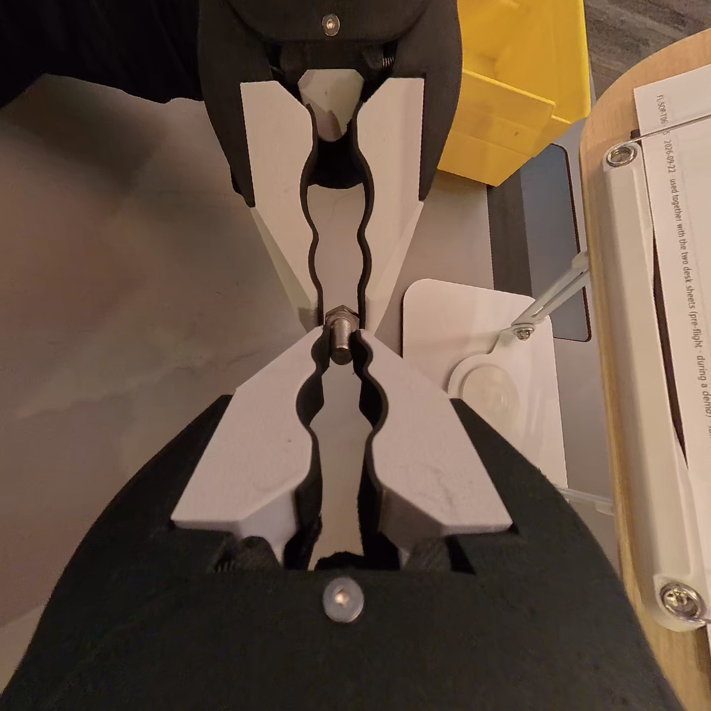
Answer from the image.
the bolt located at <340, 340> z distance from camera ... 13.8 centimetres
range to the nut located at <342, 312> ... 14.9 centimetres
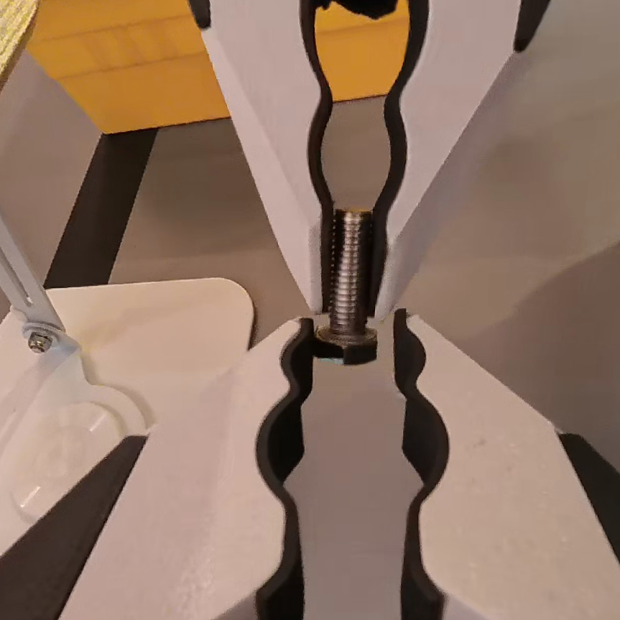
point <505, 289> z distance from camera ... 29.3 centimetres
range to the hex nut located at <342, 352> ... 13.9 centimetres
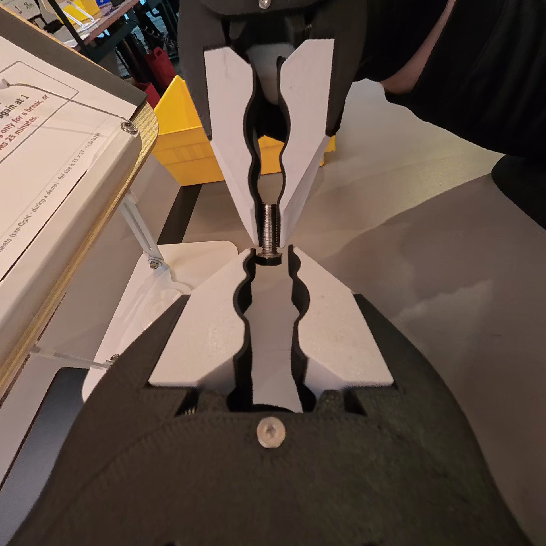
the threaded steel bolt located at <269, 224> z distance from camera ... 13.7 centimetres
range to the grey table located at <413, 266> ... 25.8 centimetres
